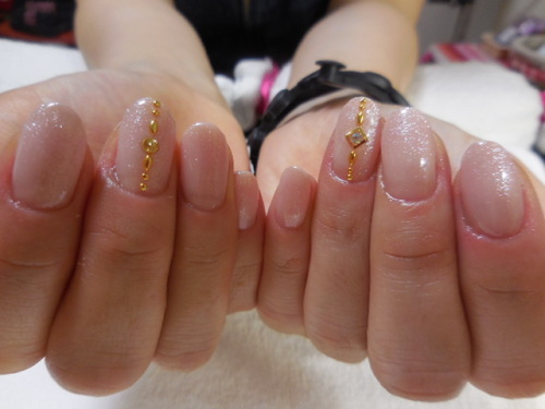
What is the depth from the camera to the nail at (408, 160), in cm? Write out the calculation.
Edges: (408, 109), (408, 201)
True size across the view ≈ 2.0 cm
Apparent size = 201 − 109 = 92 px
Focal length ≈ 390 px
Depth = focal length × true size / apparent size = 390 × 2.0 / 92 = 8.5 cm
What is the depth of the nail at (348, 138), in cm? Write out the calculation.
Edges: (360, 98), (349, 181)
True size across the view ≈ 2.0 cm
Apparent size = √((360 − 349)² + (181 − 98)²) = 84 px
Depth = focal length × true size / apparent size = 390 × 2.0 / 84 = 9.3 cm
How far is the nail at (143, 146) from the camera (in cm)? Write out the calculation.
Edges: (148, 98), (140, 194)
True size across the view ≈ 2.1 cm
Apparent size = √((148 − 140)² + (194 − 98)²) = 96 px
Depth = focal length × true size / apparent size = 390 × 2.1 / 96 = 8.5 cm
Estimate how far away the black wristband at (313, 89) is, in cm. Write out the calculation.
Edges: (251, 165), (405, 98)
True size across the view ≈ 7.0 cm
Apparent size = √((405 − 251)² + (165 − 98)²) = 168 px
Depth = focal length × true size / apparent size = 390 × 7.0 / 168 = 16.2 cm
